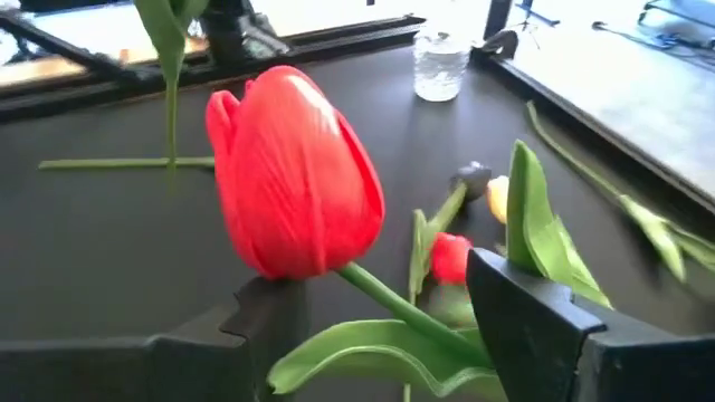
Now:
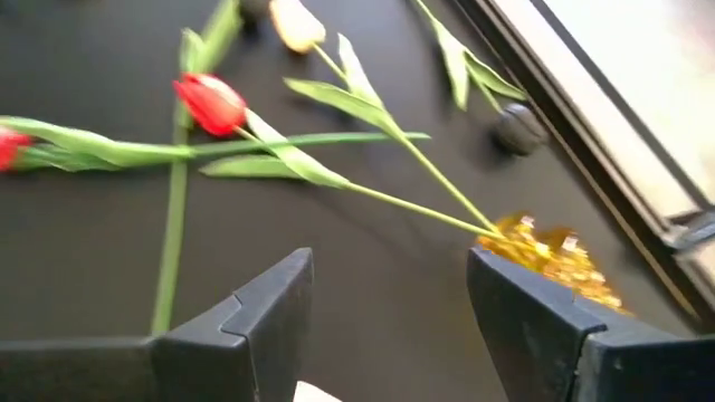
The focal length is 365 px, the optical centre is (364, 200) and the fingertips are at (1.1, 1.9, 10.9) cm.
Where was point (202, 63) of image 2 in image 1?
[430, 237]
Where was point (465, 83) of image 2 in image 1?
[676, 250]
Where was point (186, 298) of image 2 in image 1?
out of view
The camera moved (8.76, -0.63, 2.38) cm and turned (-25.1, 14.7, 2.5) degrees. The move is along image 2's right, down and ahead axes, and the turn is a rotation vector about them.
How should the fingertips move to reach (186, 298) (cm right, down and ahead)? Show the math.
Match in image 1: out of view, so can't triangulate
Estimated depth ≈ 23.8 cm
Right of the camera ≈ -11.8 cm
Down from the camera ≈ 6.5 cm
From the fingertips = (right, down, depth) - fingertips = (-11.8, 6.5, 23.8) - (1.1, 1.9, 10.9) = (-12.9, 4.6, 12.9) cm
Between the fingers? no
